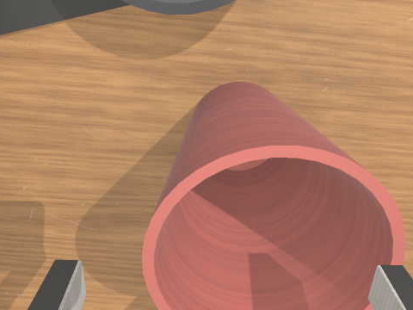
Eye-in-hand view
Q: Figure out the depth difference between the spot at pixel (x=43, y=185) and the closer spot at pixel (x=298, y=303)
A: Around 8 centimeters, I think.
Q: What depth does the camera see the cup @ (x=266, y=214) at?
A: The camera is 16 centimeters from the cup @ (x=266, y=214).
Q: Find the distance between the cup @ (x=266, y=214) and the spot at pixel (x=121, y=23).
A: About 10 centimeters.
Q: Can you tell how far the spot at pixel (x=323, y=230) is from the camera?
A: Its depth is about 13 centimeters.
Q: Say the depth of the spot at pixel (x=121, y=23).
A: 17 centimeters from the camera.
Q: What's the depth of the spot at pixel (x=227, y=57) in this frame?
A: The depth is 18 centimeters.
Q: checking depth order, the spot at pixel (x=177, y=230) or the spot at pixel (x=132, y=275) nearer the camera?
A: The nearer one is the spot at pixel (x=177, y=230).
